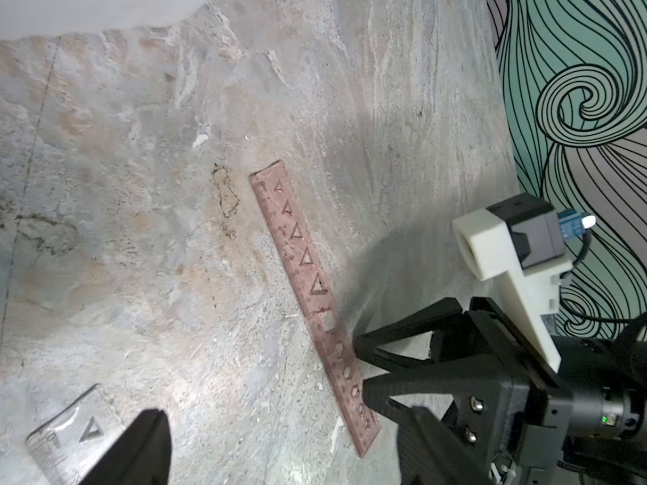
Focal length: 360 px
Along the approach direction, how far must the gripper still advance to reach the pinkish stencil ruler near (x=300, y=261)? around 141 millimetres
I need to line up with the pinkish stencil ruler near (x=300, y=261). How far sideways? right by 10 millimetres
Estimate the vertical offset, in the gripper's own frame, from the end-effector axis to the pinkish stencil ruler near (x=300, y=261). down by 42 millimetres
